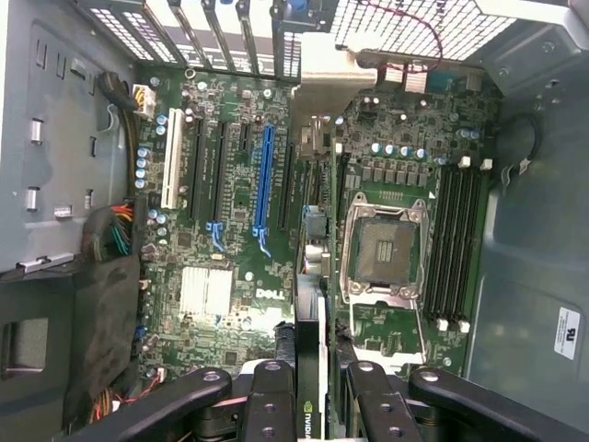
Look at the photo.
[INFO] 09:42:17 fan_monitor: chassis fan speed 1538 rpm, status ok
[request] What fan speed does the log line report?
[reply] 1538 rpm
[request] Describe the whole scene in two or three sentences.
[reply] An open metal computer case holds a green circuit board with expansion slots, memory slots and a processor socket. A black gripper reaches in from the bottom of the view and holds an upright card near the middle. Bundles of cables and a black plastic cover are on the left, and vented metal runs along the top.
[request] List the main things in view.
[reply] Computer case, green motherboard, expansion slots, processor socket, memory slots, heatsink, cables, upright card, black gripper
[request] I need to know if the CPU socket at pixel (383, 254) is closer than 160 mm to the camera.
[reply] No
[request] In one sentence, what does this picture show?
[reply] It shows the inside of an open desktop computer case, seen from above, with a black robotic gripper holding a card over the green motherboard.
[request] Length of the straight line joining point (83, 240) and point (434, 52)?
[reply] 300 mm
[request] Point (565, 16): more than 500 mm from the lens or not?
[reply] No
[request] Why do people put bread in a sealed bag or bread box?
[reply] It keeps the bread from drying out and going stale too quickly.
